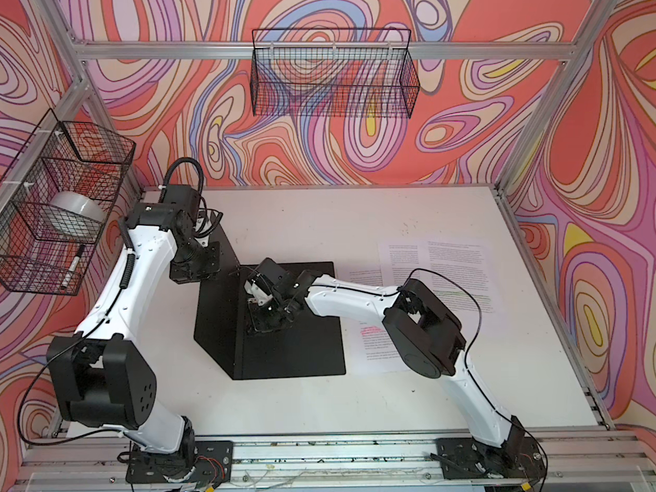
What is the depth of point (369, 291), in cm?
62.3
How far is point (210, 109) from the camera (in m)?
1.070
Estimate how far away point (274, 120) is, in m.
1.098
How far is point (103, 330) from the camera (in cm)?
44.3
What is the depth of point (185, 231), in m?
0.611
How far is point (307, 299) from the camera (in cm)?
69.0
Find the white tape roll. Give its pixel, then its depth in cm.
(79, 203), 75.2 cm
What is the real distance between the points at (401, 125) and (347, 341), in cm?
63.4
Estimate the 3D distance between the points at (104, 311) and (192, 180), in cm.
84.9
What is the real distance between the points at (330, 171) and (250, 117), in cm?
31.1
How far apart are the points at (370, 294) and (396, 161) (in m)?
0.697
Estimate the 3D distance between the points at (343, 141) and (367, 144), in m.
0.077
